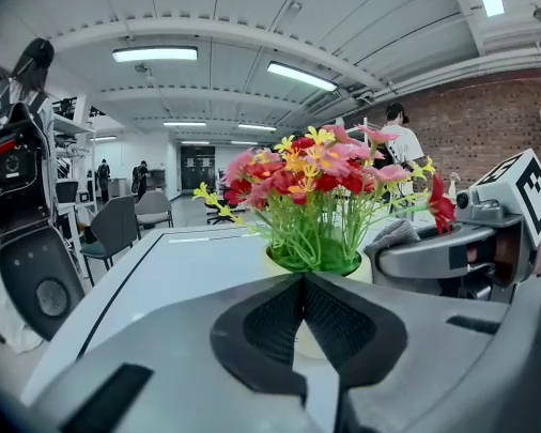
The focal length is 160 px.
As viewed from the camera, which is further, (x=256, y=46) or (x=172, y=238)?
(x=256, y=46)

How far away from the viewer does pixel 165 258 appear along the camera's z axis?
1.005 feet

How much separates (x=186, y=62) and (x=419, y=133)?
433.6 centimetres

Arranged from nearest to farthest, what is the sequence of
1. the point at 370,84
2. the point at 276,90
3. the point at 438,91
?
the point at 438,91
the point at 370,84
the point at 276,90

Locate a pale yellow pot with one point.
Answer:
[359,269]

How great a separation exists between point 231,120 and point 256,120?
2.864ft

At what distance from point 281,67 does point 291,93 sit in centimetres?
165.9

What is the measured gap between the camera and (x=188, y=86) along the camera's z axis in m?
2.807

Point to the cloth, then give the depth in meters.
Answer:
[395,235], 0.121 meters

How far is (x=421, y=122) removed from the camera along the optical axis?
1.726 meters

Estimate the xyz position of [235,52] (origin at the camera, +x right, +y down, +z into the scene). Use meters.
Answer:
(-0.698, -2.580, 1.860)

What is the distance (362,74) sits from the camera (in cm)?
190.0

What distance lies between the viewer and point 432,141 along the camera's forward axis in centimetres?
165.5

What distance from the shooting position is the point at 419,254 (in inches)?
3.88

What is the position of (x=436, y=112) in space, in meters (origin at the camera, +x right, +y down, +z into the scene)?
(2.649, -1.632, 1.428)

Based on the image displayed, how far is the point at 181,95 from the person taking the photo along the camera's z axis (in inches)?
116.67

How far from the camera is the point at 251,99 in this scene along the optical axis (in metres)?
3.394

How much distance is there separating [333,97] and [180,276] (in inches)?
157.56
